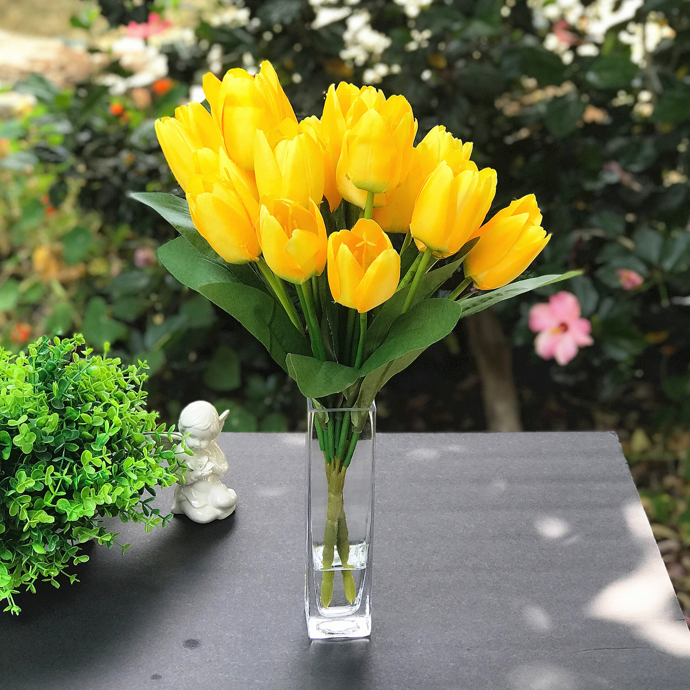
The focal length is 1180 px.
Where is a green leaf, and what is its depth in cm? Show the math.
Pixel: (235, 299)
Endpoints: (164, 244), (308, 353)
Apparent span = √((308 − 164)² + (353 − 244)²) = 181 px
True span ≈ 15.0 cm
Distance = focal length × true span / apparent span = 1180 × 15.0 / 181 = 97.8 cm
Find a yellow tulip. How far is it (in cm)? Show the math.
Pixel: (334, 133)
Endpoints: (331, 211), (340, 81)
Apparent span = √((340 − 331)² + (211 − 81)²) = 130 px
True span ≈ 10.3 cm
Distance = focal length × true span / apparent span = 1180 × 10.3 / 130 = 93.5 cm
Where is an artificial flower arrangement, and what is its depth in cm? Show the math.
Pixel: (337, 244)
Endpoints: (209, 74), (416, 356)
Apparent span = √((416 − 209)² + (356 − 74)²) = 350 px
True span ≈ 27.4 cm
Distance = focal length × true span / apparent span = 1180 × 27.4 / 350 = 92.4 cm
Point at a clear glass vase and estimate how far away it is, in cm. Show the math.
Pixel: (339, 522)
Endpoints: (335, 638), (342, 408)
Apparent span = √((342 − 335)² + (638 − 408)²) = 230 px
True span ≈ 20.3 cm
Distance = focal length × true span / apparent span = 1180 × 20.3 / 230 = 104.1 cm
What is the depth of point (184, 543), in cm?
118.6
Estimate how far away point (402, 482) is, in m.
1.304
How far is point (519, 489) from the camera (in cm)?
128.7
